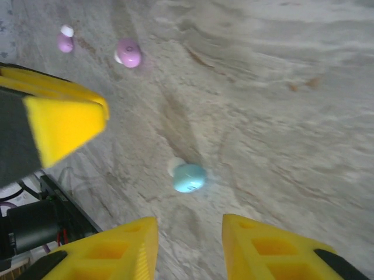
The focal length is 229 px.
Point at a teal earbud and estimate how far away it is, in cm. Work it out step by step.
Position in the image: (188, 177)
Opposite edges: (179, 191), (190, 164)
Size in pixels = √((190 - 179)² + (191 - 164)²) = 29 px
True size ≈ 1.7 cm
Depth = focal length · true size / size in pixels = 229 · 1.7 / 29 = 13.4 cm
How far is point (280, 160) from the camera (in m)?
0.103
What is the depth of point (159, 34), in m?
0.150
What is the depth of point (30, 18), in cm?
36.4
